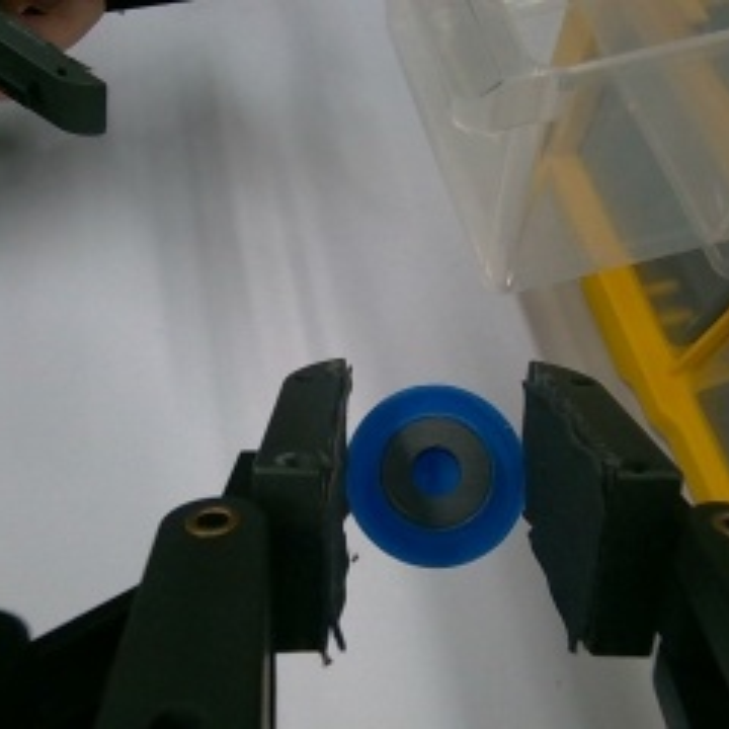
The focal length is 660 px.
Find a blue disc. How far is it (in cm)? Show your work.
Location: (435, 451)
Endpoints: (435, 387), (435, 566)
Apparent span = 566 - 387 = 179 px
True span ~ 2.4 cm
Depth = focal length * true span / apparent span = 660 * 2.4 / 179 = 8.8 cm
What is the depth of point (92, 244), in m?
0.329
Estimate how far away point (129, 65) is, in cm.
38.1
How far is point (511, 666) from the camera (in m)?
0.253
